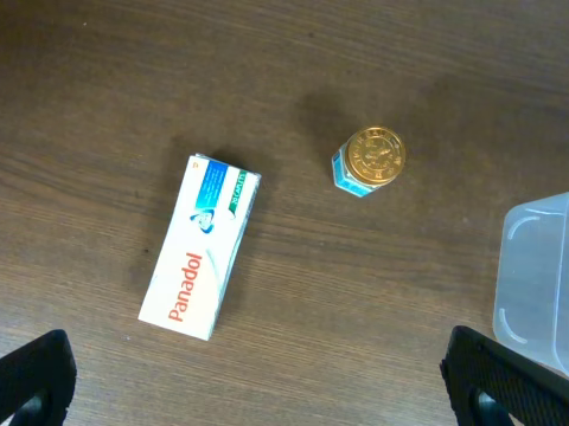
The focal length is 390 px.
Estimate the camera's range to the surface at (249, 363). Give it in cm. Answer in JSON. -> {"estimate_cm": 28.4}
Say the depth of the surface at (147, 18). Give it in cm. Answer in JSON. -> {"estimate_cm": 31.0}
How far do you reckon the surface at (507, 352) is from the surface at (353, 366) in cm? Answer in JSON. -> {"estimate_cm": 22.9}
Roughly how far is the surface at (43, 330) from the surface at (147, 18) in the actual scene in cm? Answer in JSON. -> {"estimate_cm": 25.9}
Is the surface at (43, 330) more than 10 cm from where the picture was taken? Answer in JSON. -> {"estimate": true}
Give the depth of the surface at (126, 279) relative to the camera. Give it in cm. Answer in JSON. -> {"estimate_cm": 28.3}
